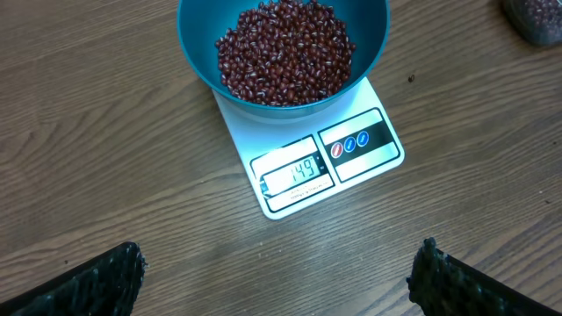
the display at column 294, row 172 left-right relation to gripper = Right.
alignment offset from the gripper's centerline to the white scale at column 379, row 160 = 97 mm right / 53 mm down.
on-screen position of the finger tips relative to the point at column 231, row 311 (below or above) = Above.
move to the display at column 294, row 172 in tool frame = 12 mm right / 62 mm down / 174 mm forward.
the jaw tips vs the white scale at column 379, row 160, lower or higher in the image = Lower.
